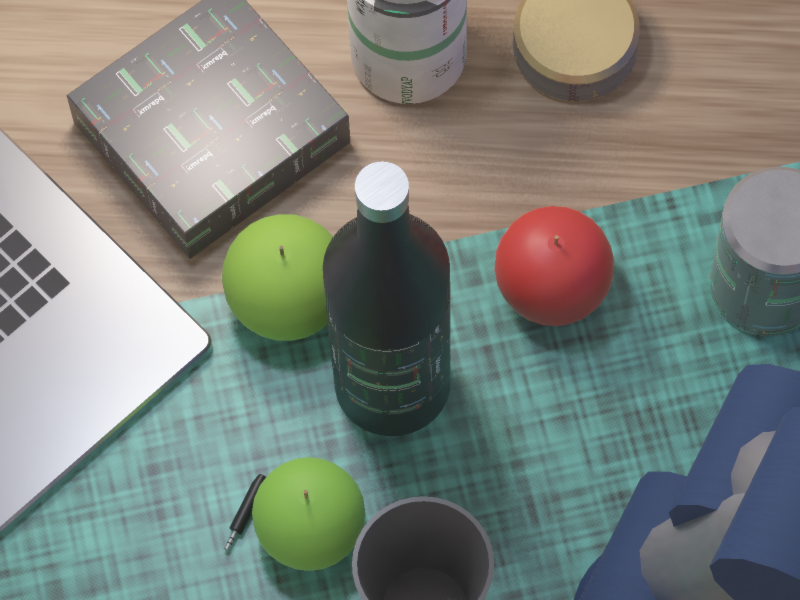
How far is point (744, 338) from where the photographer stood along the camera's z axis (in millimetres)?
1936

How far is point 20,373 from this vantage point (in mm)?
1922

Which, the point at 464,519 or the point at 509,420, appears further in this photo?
the point at 509,420

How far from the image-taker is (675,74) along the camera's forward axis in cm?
201.2

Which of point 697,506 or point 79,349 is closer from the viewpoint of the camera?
point 697,506

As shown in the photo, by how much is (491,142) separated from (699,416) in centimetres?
23.9

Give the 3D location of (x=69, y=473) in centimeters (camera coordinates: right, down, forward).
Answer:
(-21.3, 11.2, 190.0)

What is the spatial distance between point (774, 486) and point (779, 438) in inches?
1.32

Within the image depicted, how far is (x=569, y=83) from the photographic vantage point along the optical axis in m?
1.976

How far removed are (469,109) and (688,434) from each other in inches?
10.79

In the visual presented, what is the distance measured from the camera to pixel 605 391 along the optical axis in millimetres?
1923

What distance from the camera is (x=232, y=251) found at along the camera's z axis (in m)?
1.901

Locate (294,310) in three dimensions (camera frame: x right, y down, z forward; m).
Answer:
(-0.067, 0.007, 1.883)

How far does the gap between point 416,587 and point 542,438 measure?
130mm

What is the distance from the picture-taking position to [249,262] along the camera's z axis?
188.5cm

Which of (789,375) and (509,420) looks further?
(509,420)

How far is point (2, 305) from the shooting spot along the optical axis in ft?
6.367
